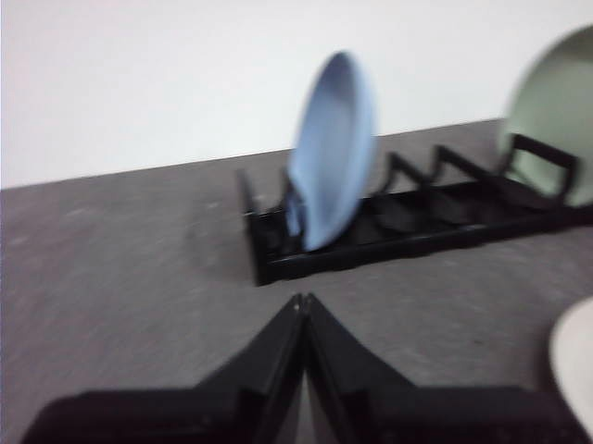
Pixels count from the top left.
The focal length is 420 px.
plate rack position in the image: (408, 227)
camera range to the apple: Not found.
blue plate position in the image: (334, 153)
